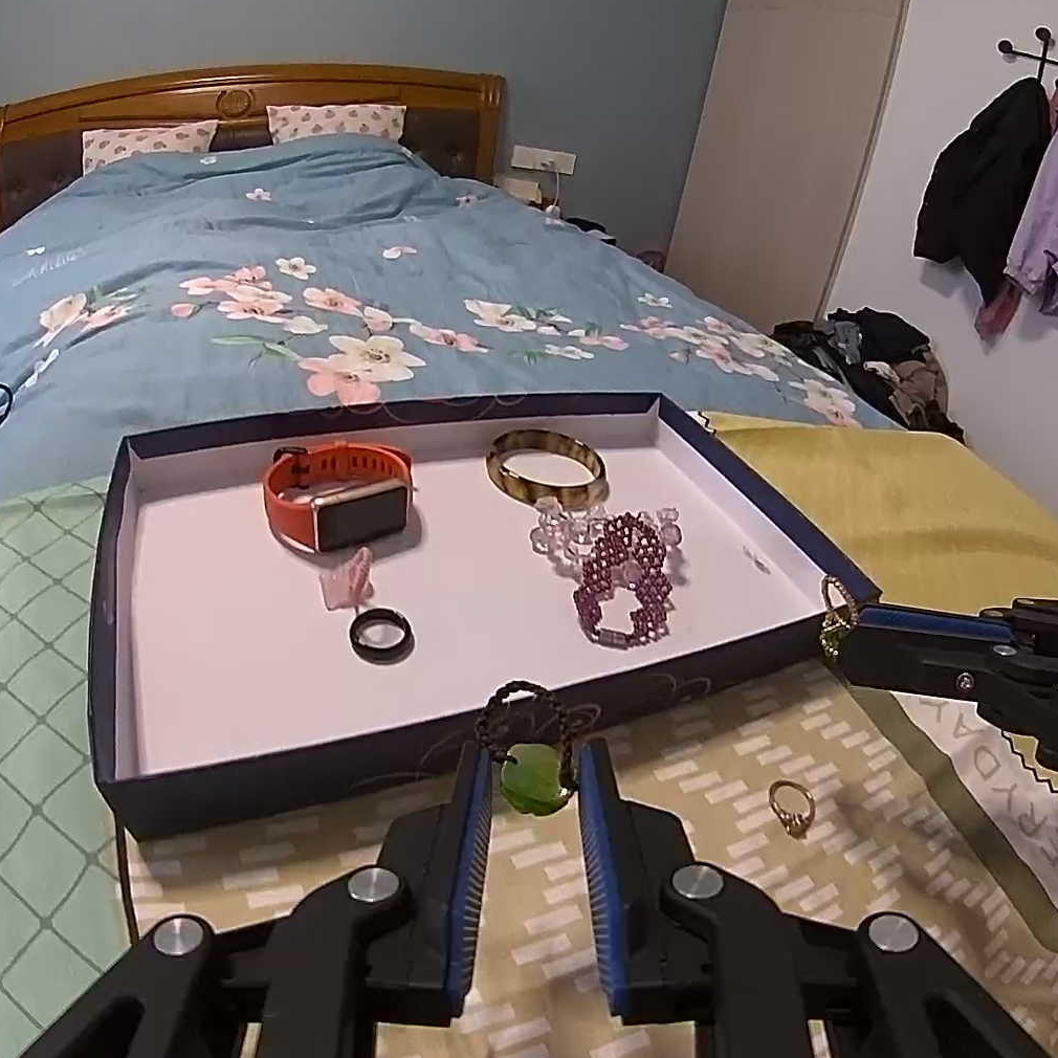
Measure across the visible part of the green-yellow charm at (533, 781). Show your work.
Actual span: about 1.6 cm
Edge pixels: (522, 744), (544, 816)
Span in pixels = sqrt((544 - 522)^2 + (816 - 744)^2) = 75 px
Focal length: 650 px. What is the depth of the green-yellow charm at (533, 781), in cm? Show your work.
Distance from the camera = focal length * actual span / span in pixels = 650 * 1.6 / 75 = 13.9 cm
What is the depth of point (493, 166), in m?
1.914
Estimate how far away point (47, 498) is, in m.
0.249
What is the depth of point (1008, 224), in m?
1.050
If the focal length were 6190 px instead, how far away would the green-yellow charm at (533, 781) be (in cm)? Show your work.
Distance from the camera = focal length * actual span / span in pixels = 6190 * 1.6 / 75 = 132.1 cm
